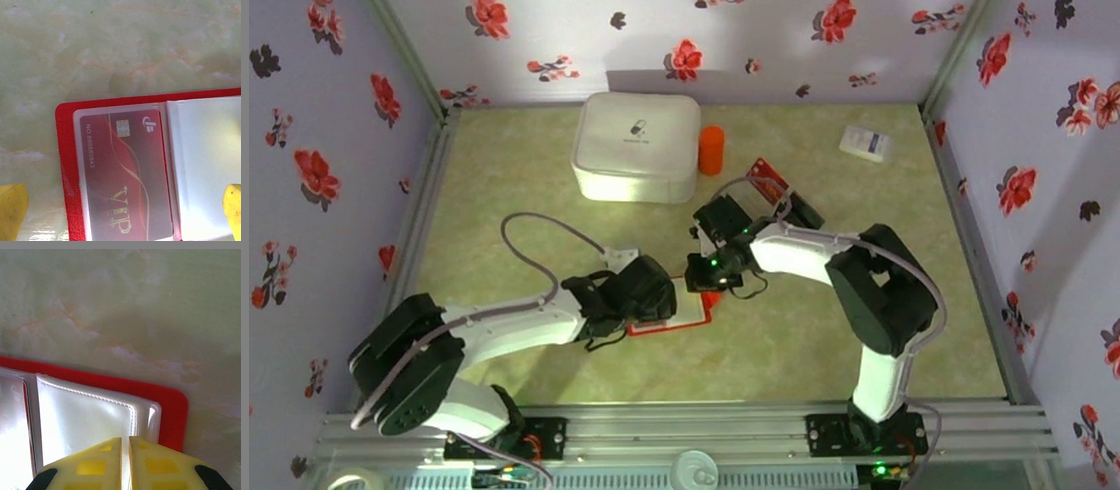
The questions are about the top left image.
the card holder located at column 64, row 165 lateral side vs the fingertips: Left
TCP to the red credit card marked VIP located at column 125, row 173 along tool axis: 2.6 centimetres
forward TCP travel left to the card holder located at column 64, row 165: 2.6 centimetres
